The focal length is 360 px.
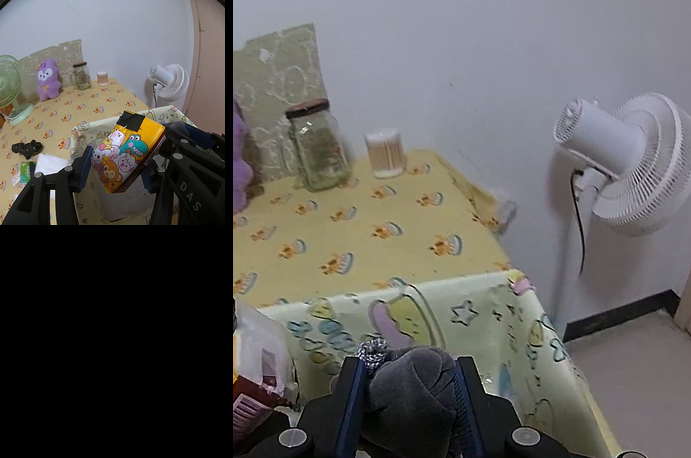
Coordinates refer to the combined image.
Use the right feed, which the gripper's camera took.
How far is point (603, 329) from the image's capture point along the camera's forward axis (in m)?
1.217

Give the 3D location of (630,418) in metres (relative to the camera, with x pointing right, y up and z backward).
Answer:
(0.532, -0.538, -0.903)

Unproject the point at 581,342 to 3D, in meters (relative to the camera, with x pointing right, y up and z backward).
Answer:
(0.424, -0.379, -1.179)

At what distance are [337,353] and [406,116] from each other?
557mm

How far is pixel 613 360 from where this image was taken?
1099mm

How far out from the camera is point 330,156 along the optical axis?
0.542 metres

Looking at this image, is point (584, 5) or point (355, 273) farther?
point (584, 5)

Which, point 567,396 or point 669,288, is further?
point 669,288

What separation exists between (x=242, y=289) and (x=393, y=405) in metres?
0.332

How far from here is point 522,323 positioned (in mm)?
175

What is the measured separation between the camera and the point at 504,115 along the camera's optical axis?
721 millimetres

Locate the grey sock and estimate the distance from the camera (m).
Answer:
[410,414], 0.100 m

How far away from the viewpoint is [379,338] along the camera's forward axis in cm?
19.3

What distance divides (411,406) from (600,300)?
44.55 inches

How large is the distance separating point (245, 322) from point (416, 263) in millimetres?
273

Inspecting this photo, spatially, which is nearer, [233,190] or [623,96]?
[233,190]

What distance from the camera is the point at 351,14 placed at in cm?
54.6

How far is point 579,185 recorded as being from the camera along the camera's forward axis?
26.12 inches
